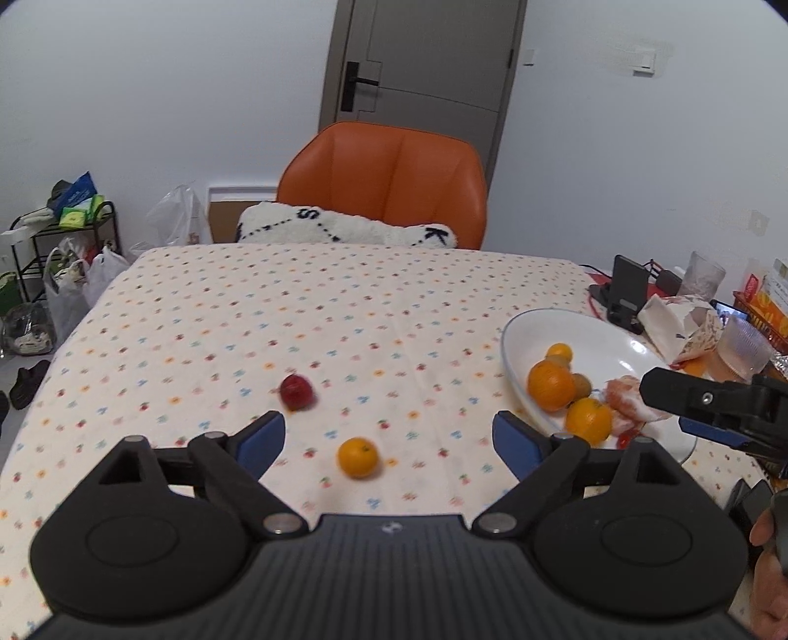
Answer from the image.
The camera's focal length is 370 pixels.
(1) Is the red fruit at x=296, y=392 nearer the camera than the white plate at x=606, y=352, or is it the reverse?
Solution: the red fruit
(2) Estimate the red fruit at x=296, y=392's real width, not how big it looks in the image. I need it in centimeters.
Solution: 2.2 cm
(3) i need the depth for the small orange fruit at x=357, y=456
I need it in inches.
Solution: 8.1 in
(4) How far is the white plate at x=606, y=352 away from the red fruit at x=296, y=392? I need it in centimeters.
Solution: 30.8 cm
